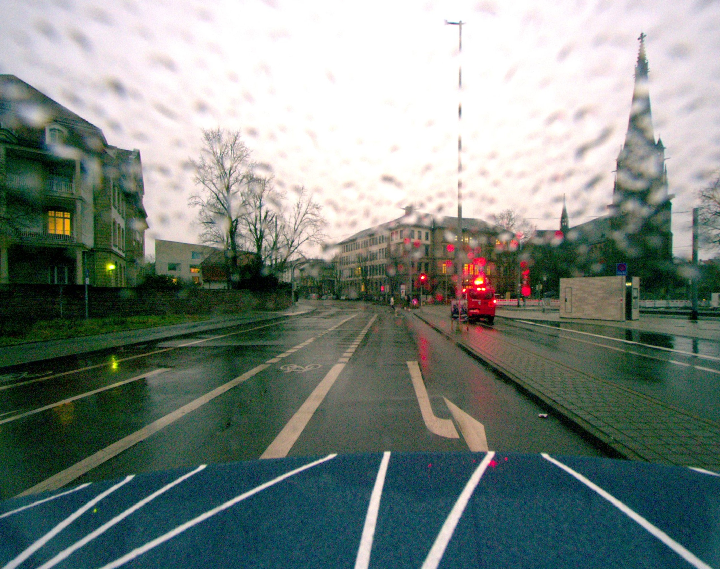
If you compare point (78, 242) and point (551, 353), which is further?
point (78, 242)

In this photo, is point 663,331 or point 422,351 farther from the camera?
point 663,331

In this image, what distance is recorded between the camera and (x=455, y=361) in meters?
7.47

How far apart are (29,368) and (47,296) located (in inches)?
728

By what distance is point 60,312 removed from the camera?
22.6 m

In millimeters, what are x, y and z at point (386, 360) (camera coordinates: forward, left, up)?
(7874, -749, -1982)

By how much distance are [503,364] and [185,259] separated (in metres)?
90.4

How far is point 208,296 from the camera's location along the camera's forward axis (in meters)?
29.3

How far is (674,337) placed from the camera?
10.9 meters

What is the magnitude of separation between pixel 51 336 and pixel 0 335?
1309mm

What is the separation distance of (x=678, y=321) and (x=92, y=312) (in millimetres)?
38688

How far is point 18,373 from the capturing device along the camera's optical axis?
26.8 feet

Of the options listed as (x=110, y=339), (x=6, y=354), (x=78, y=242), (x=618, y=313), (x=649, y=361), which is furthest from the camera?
(x=78, y=242)

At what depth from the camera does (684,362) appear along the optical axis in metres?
6.89

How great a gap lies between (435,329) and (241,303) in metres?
24.2

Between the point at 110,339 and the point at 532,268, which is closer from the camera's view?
the point at 110,339

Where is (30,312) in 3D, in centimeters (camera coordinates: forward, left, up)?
(2186, 2091, -187)

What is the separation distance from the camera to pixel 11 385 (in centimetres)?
712

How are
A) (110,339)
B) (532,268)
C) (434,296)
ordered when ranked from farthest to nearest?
1. (434,296)
2. (532,268)
3. (110,339)

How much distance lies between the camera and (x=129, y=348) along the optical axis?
1127cm

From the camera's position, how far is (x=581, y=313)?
18.8m

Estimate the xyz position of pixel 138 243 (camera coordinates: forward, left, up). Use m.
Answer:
(50.96, 33.35, 6.04)

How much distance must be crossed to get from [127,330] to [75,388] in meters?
9.92
